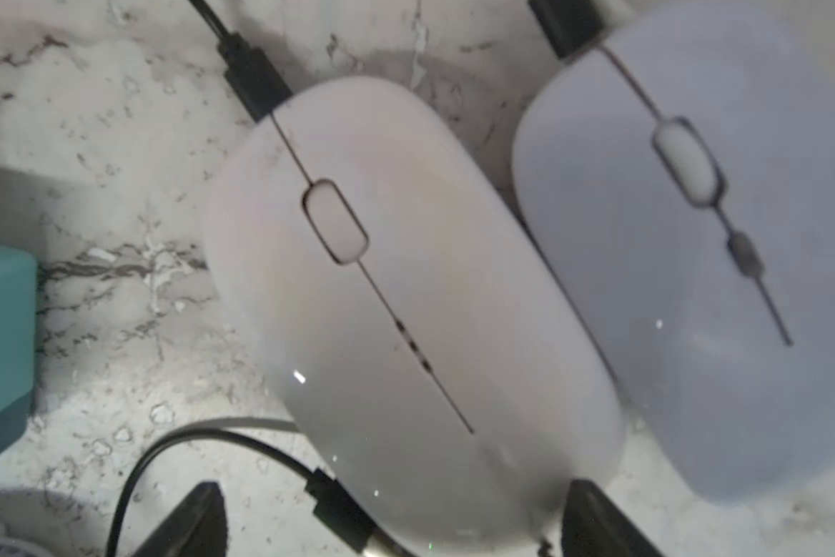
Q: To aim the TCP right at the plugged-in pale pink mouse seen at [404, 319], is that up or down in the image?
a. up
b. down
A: a.
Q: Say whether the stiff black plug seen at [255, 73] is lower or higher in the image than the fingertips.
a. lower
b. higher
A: b.
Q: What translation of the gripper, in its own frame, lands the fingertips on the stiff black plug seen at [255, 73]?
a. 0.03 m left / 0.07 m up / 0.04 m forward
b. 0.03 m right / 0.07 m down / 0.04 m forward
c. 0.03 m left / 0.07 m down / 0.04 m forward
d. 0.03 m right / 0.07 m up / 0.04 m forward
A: a.
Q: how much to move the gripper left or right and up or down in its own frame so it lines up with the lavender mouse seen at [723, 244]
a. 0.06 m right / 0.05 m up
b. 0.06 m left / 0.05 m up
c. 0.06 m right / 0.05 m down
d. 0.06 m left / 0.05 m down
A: a.
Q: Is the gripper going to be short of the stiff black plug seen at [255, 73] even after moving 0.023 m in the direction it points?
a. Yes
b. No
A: a.
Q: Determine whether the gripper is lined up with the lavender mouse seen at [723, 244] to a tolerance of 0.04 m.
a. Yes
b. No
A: b.
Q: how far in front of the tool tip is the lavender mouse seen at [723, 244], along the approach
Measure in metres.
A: 0.02 m
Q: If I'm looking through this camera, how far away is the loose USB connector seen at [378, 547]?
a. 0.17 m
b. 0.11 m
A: b.
